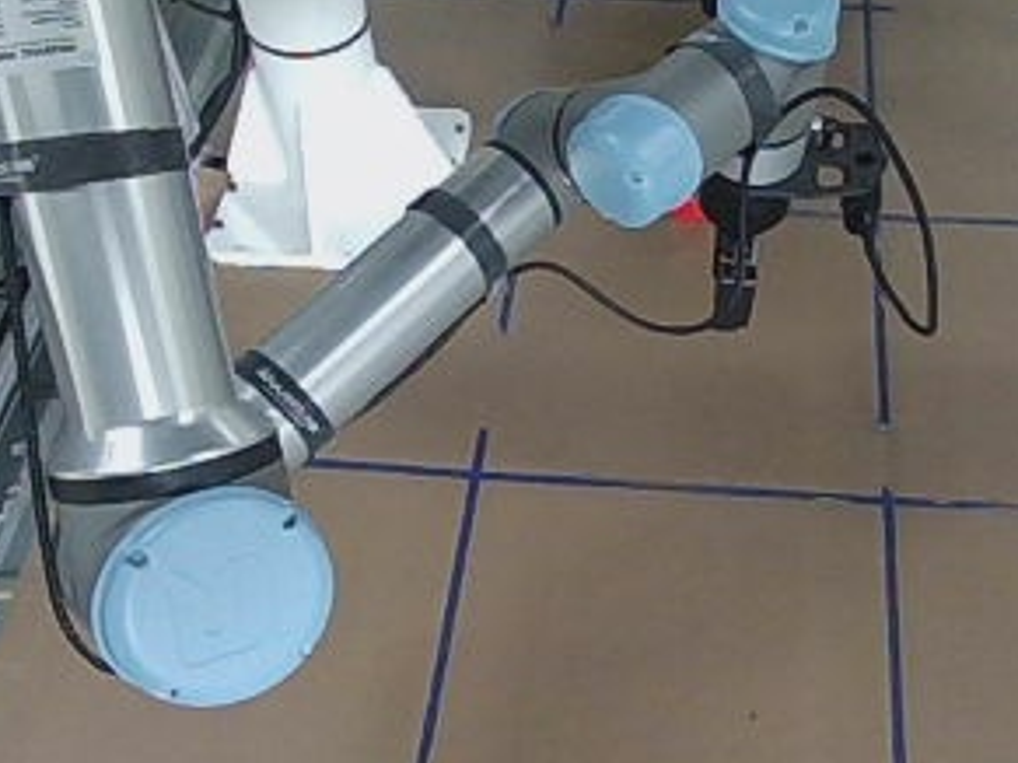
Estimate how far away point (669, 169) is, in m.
0.776
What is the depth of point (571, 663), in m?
1.139
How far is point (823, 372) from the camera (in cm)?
133.5
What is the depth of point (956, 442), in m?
1.280
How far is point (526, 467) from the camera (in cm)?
126.3
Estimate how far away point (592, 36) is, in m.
1.658
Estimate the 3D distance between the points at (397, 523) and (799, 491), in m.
0.388
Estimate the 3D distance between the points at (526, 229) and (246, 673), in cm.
37.4
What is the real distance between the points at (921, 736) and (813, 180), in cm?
47.8
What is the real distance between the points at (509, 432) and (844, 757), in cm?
47.0
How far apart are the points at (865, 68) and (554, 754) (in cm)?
100.7
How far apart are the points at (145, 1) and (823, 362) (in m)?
0.859
